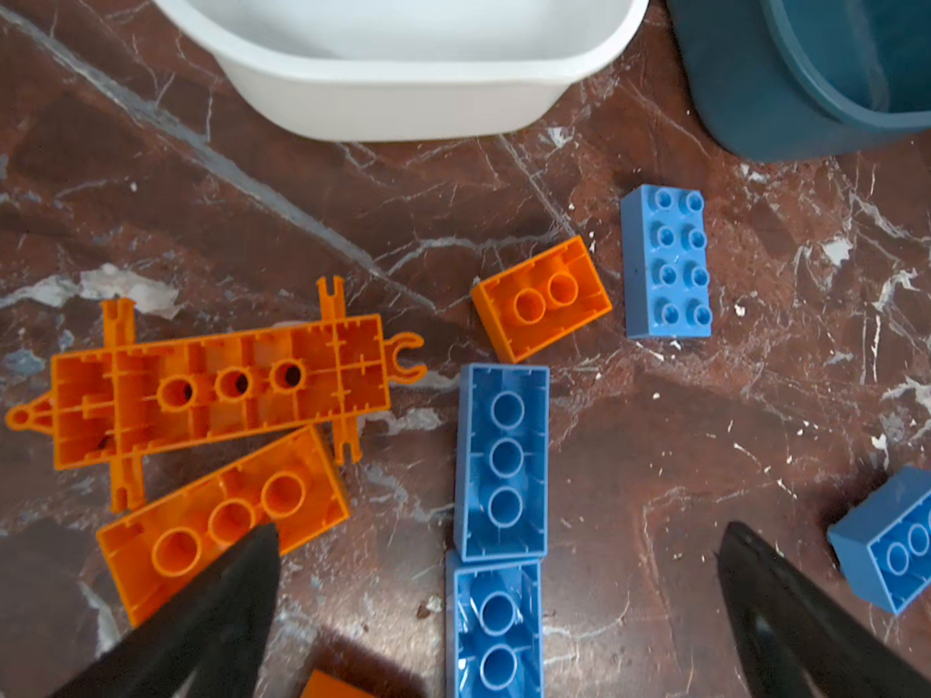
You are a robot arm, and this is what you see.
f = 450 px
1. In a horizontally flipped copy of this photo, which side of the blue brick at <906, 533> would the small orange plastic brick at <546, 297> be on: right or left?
right
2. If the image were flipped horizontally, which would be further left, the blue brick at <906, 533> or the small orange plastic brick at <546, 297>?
the blue brick
